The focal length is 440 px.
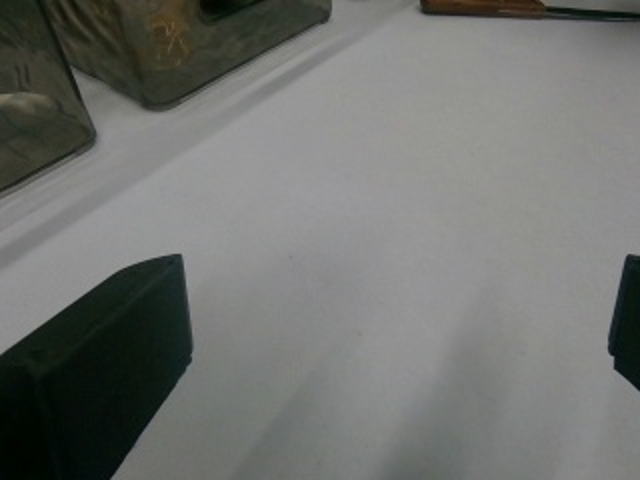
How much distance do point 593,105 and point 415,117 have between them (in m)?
0.12

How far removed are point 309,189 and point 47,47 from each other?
10.9 centimetres

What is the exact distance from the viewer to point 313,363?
0.14 metres

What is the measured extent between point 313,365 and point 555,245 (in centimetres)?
11.7

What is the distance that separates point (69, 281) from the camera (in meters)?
0.16

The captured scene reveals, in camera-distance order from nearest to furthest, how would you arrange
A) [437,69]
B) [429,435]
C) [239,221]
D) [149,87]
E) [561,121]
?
[429,435], [239,221], [149,87], [561,121], [437,69]

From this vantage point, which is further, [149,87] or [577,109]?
[577,109]

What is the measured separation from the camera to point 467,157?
0.698ft

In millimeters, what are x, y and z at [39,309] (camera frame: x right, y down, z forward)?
(-92, 23, 152)

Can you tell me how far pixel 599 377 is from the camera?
14.2 cm

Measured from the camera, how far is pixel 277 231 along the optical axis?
177mm

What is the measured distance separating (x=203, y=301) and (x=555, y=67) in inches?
10.64

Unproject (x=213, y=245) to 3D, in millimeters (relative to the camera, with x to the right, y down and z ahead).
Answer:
(-41, 2, 171)

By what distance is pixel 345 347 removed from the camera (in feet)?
0.48

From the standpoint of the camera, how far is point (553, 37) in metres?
0.30

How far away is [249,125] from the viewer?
0.22 m

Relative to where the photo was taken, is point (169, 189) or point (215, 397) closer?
point (215, 397)
